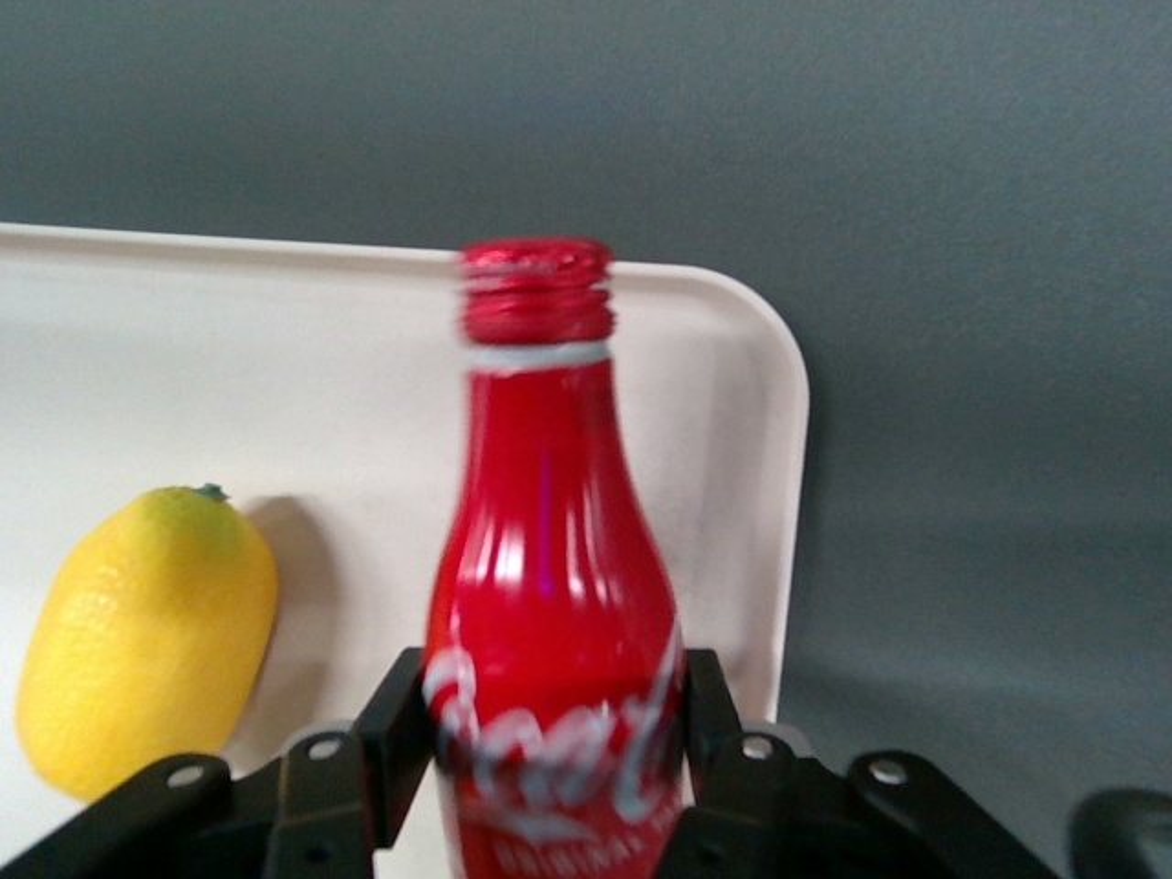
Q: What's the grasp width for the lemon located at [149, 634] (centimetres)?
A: The lemon located at [149, 634]: about 5.3 cm.
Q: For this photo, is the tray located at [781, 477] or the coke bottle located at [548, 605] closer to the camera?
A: Looks like the coke bottle.
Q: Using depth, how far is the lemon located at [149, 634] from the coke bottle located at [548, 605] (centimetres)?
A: Approximately 10.8 cm.
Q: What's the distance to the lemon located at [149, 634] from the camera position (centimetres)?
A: I'd estimate 16.2 cm.
